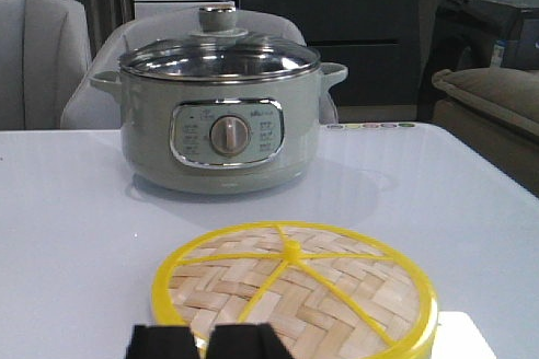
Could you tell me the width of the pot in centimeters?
25.2
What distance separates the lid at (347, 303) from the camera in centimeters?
38.2
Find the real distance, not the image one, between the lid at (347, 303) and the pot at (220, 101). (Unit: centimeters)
26.0
